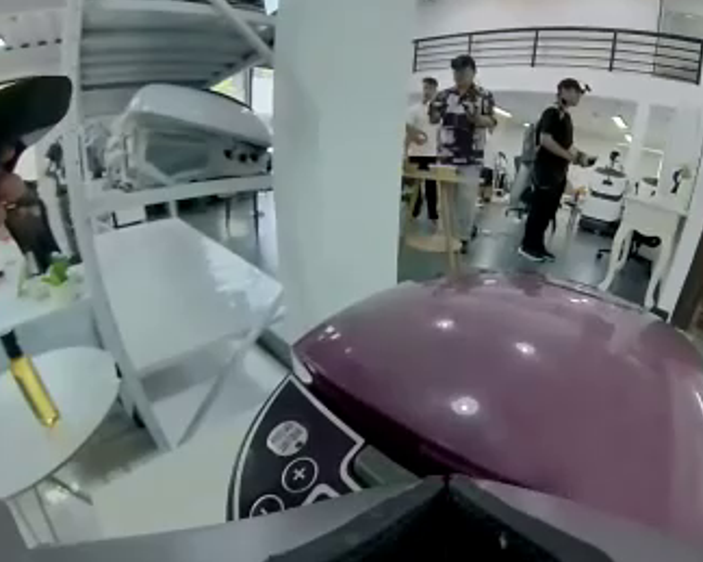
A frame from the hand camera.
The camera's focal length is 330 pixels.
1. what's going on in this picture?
a wide-angle view of a bright indoor space with a glossy purple rounded object up close, white shelving and a round table on the left, and three people standing in the background.
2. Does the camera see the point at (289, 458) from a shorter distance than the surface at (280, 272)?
Yes
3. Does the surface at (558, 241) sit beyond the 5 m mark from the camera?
No
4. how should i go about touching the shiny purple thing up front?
gently, so its glossy surface doesn't get scratched
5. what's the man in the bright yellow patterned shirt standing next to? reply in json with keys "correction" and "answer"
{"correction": "the patterned shirt is dark, not bright yellow", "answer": "a small wooden table or stand"}
